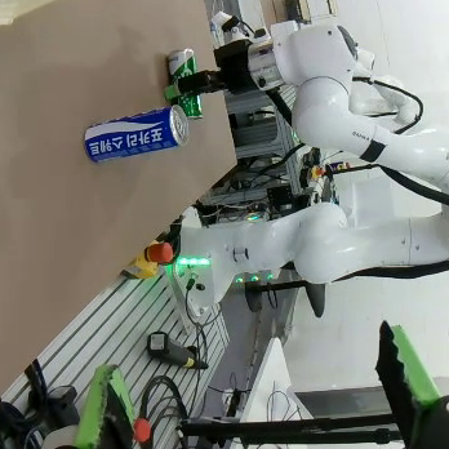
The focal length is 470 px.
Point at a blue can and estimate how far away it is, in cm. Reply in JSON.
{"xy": [155, 129], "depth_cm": 55.8}
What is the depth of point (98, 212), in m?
0.603
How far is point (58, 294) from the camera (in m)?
0.504
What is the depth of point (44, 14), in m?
0.503
